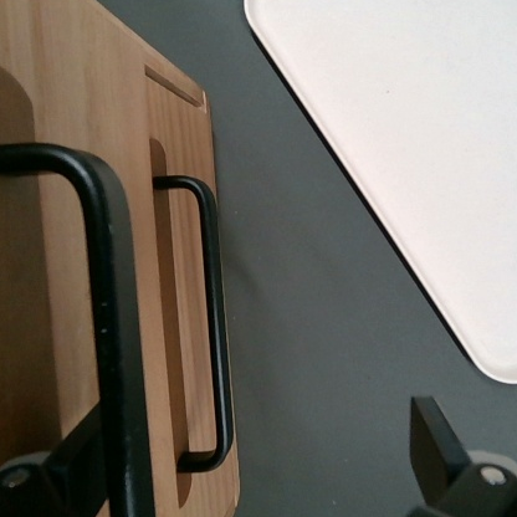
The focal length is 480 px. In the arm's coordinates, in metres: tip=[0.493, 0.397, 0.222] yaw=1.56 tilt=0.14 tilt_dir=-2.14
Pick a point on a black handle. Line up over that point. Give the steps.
Black handle: at (193, 461)
Going straight down, the gripper lands at: (318, 291)
Error right in the picture ≈ -0.062 m
Error up in the picture ≈ -0.077 m
Picture right, in the arm's axes = (cos(yaw), sin(yaw)) = (cos(1.56), sin(1.56)) = (0.011, 1.000)
Picture up, in the arm's axes = (-sin(yaw), cos(yaw)) = (-1.000, 0.011)
Move = error right × picture right + error up × picture up = -0.062 × (0.011, 1.000) + (-0.077) × (-1.000, 0.011) = (0.076, -0.063) m
Target = tip + move = (0.493, 0.397) + (0.076, -0.063) = (0.569, 0.334) m
Distance to move = √(0.076² + (-0.063)²) = 0.099 m
Lined up to begin with (within 0.02 m)? 0.099 ≥ 0.02, so no
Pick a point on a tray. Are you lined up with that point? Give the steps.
Tray: at (494, 86)
Going straight down, the gripper lands at: (318, 291)
Error right in the picture ≈ 0.136 m
Error up in the picture ≈ 0.155 m
Picture right, in the arm's axes = (cos(yaw), sin(yaw)) = (cos(1.56), sin(1.56)) = (0.011, 1.000)
Picture up, in the arm's axes = (-sin(yaw), cos(yaw)) = (-1.000, 0.011)
Move = error right × picture right + error up × picture up = 0.136 × (0.011, 1.000) + 0.155 × (-1.000, 0.011) = (-0.154, 0.138) m
Target = tip + move = (0.493, 0.397) + (-0.154, 0.138) = (0.339, 0.535) m
Distance to move = √((-0.154)² + 0.138²) = 0.207 m
Lined up (within 0.02 m)? 0.207 ≥ 0.02, so no
